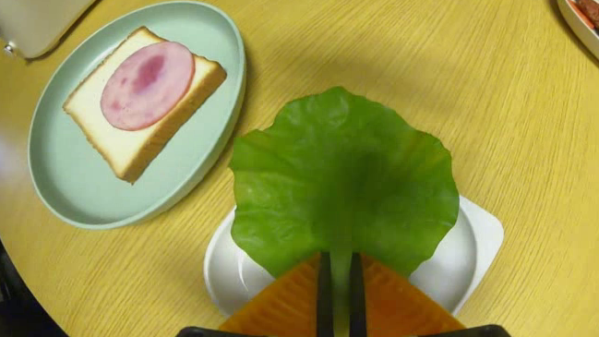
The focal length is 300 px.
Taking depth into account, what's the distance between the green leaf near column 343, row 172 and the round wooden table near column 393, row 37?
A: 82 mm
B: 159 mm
B
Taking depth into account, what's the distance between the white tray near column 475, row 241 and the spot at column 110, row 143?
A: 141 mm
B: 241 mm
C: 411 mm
B
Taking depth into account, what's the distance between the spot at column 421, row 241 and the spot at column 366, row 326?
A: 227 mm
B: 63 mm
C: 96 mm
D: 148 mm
B
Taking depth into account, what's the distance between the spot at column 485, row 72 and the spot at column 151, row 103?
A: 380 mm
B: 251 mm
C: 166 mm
B
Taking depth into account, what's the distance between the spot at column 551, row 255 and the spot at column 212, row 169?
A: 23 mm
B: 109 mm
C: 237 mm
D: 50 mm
C
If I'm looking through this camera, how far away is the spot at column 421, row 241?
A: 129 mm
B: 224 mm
A
